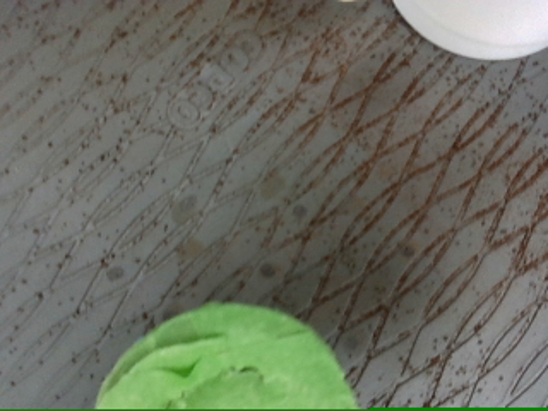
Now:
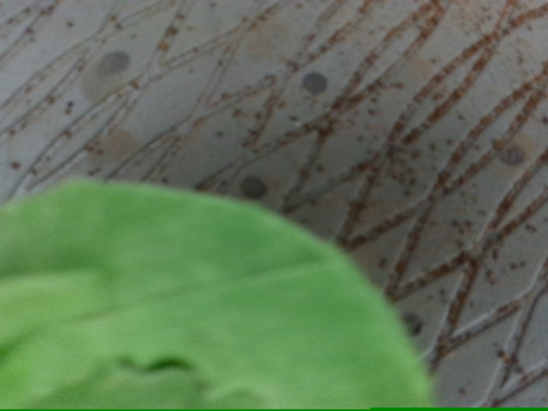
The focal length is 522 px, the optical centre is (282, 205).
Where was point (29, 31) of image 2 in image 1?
[141, 184]
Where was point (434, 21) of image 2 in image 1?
[365, 175]
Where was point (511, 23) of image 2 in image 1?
[408, 175]
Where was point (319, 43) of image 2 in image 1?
[302, 188]
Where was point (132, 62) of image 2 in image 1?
[199, 201]
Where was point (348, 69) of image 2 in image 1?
[318, 203]
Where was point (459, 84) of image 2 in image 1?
[379, 211]
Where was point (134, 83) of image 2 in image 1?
[200, 212]
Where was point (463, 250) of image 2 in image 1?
[380, 303]
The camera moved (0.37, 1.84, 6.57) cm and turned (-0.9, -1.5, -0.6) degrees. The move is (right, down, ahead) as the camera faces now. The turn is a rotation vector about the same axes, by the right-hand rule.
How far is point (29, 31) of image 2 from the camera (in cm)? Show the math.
Match in image 1: (141, 184)
Lens distortion: small
With the camera's turn undone = (141, 184) rotated by (0.9, 1.5, 0.6) degrees = (156, 175)
Parallax in y = 175 − 31 = 144 px
Pixels from centre = 175 − 205 = -30 px
Depth = (focal length × move down − pixels from centre × move ahead) / parallax = (522 × 1.84 − (-30) × 6.57) / 144 = (960.48 − (-197.1)) / 144 = 1157.58 / 144 = 8.0 cm
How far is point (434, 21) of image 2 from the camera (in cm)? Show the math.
Match in image 1: (365, 175)
Lens distortion: small
With the camera's turn undone = (365, 175) rotated by (0.9, 1.5, 0.6) degrees = (380, 168)
Parallax in y = 168 − 21 = 147 px
Pixels from centre = 168 − 205 = -37 px
Depth = (focal length × move down − pixels from centre × move ahead) / parallax = (522 × 1.84 − (-37) × 6.57) / 147 = (960.48 − (-243.09)) / 147 = 1203.57 / 147 = 8.2 cm
